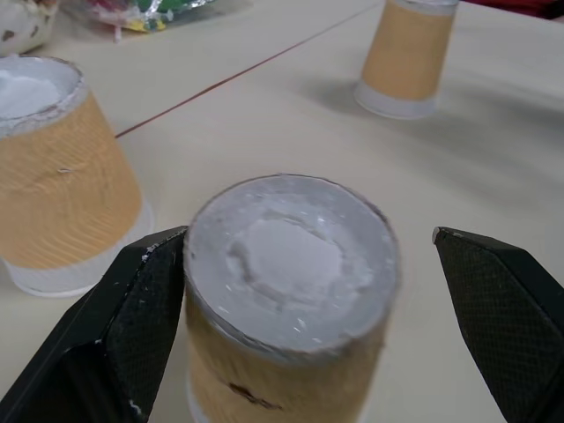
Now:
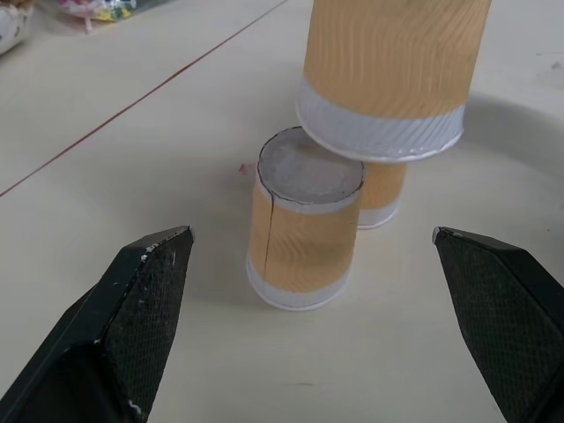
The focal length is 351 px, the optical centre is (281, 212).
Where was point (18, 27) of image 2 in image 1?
[37, 27]
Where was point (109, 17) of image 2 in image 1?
[142, 27]
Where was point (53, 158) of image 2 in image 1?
hidden
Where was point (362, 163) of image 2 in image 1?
moved
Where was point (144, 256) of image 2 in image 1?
on the gripper
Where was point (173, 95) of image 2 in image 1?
[203, 113]
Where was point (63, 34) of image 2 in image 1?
[88, 42]
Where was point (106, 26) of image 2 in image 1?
[137, 37]
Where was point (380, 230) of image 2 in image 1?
hidden
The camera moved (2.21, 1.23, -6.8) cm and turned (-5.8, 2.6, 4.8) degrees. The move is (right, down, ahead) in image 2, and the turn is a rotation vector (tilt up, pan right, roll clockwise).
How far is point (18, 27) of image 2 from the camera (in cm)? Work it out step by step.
Same point in image 1: (37, 27)
Lens distortion: small
Corrected for the turn = (37, 27) rotated by (5.8, -2.6, -4.8) degrees = (-21, -4)
Disparity in x = -21 − 18 = -39 px
Pixels from centre = -21 − 281 = -302 px
Depth = (focal length × move right − pixels from centre × move ahead) ÷ disparity = (351 × 2.21 − (-302) × (-6.8)) ÷ (-39) = (775.71 − 2053.6) ÷ (-39) = -1277.89 ÷ (-39) = 32.8 cm
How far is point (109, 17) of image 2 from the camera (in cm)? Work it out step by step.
Same point in image 1: (142, 27)
Lens distortion: small
Corrected for the turn = (142, 27) rotated by (5.8, -2.6, -4.8) degrees = (96, -11)
Disparity in y = -11 − 17 = -28 px
Pixels from centre = -11 − 212 = -223 px
Depth = (focal length × move down − pixels from centre × move ahead) ÷ disparity = (351 × 1.23 − (-223) × (-6.8)) ÷ (-28) = (431.73 − 1516.4) ÷ (-28) = -1084.67 ÷ (-28) = 38.7 cm
